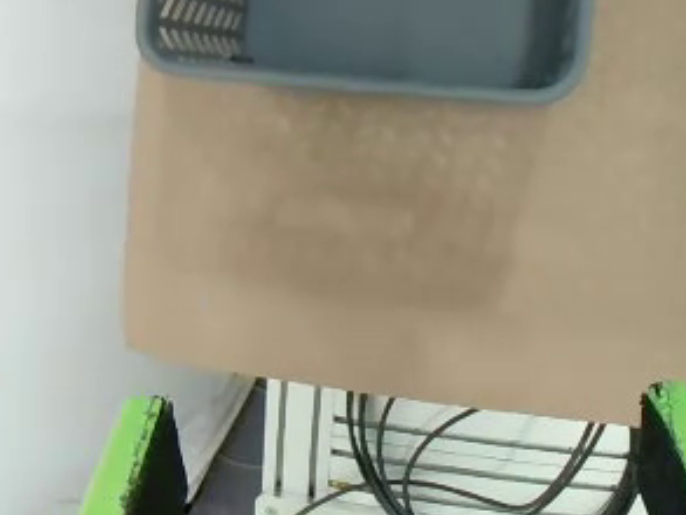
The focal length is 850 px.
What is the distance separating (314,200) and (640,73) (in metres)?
0.215

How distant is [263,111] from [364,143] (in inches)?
2.72

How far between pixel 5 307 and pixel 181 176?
1.279ft

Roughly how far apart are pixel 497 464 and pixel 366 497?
0.369 ft

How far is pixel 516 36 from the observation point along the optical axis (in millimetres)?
483

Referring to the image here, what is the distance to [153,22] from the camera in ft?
1.357

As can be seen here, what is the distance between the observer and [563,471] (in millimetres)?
661

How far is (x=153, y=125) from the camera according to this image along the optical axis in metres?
0.554

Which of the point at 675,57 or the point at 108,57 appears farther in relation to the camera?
the point at 108,57

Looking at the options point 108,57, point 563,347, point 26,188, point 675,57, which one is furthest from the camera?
point 108,57

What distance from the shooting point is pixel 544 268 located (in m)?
0.503

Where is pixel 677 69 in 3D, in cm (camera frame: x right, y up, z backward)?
(19.7, 11.0, -46.5)

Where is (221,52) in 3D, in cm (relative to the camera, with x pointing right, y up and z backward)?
(-7.4, 12.0, -49.1)

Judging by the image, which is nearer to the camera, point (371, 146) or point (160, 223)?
point (371, 146)

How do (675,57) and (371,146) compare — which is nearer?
(675,57)

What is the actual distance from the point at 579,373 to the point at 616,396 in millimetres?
28

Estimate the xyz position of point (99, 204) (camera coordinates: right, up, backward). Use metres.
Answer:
(-0.299, 0.060, -1.011)

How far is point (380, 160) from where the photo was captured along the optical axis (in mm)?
519

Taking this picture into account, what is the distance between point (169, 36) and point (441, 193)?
0.189 m

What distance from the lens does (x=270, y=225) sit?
543mm

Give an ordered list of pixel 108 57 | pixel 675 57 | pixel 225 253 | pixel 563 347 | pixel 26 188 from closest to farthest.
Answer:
pixel 675 57 < pixel 563 347 < pixel 225 253 < pixel 26 188 < pixel 108 57

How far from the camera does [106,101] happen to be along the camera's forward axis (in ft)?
3.403

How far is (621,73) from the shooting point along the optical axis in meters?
0.474
